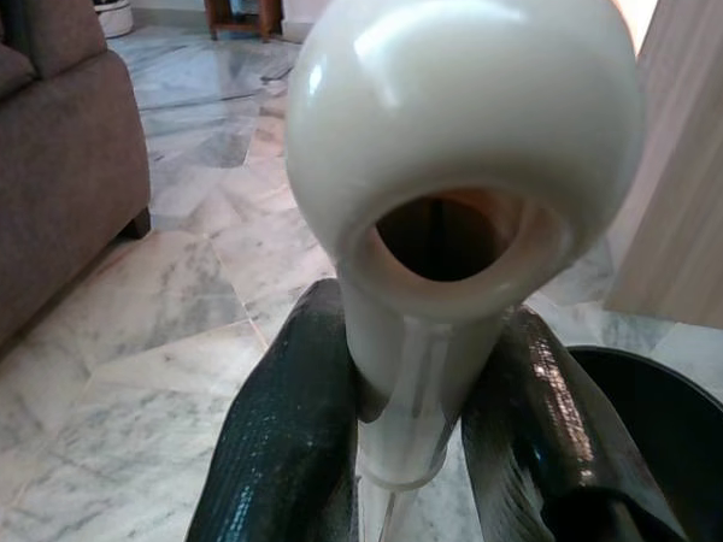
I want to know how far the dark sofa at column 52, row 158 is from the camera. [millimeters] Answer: It's roughly 919mm from the lens.
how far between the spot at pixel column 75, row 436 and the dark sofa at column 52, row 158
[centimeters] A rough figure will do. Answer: Around 51cm.
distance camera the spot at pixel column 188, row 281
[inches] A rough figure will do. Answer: 45in from the camera.
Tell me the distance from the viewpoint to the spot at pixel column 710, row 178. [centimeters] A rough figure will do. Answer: Around 81cm.
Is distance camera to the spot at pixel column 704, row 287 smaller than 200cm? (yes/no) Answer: yes
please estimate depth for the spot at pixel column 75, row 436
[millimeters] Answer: Close to 865mm.
